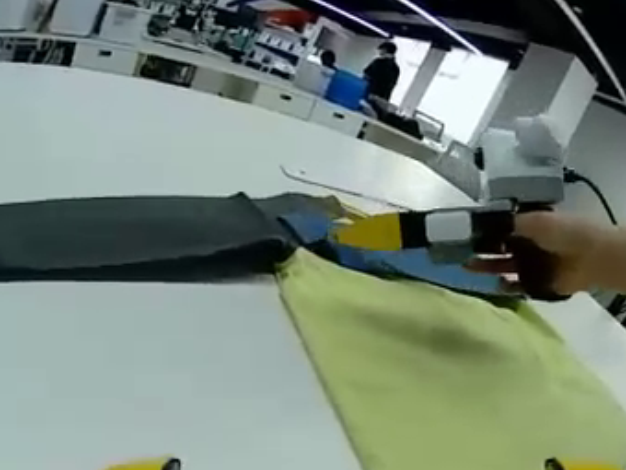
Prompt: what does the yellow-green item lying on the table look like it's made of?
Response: fabric

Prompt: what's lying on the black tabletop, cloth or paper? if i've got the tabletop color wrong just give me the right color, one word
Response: White

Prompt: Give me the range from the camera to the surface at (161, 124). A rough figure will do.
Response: The depth is 57 cm.

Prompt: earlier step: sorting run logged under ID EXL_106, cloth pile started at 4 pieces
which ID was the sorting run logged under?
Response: EXL_106

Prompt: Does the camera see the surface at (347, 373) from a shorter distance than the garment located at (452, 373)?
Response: Yes.

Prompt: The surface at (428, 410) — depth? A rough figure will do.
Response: The camera is 22 cm from the surface at (428, 410).

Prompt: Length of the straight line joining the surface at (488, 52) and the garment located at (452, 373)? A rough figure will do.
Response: roughly 643 cm

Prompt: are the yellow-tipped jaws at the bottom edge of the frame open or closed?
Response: open

